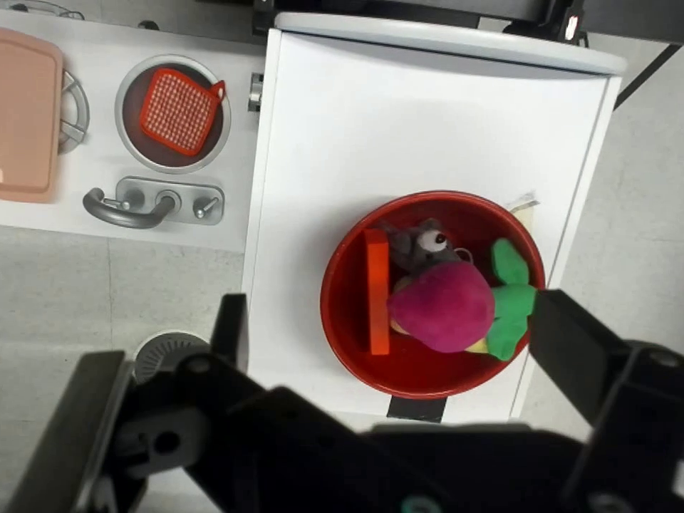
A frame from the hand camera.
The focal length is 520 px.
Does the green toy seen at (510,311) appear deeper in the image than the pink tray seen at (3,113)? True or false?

False

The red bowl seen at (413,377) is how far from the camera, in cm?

41.4 centimetres

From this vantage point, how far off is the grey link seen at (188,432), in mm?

112 millimetres

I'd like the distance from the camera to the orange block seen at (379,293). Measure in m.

0.372 metres

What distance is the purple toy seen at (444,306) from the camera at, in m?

0.336 metres

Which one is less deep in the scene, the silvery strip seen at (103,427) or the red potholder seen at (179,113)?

The silvery strip

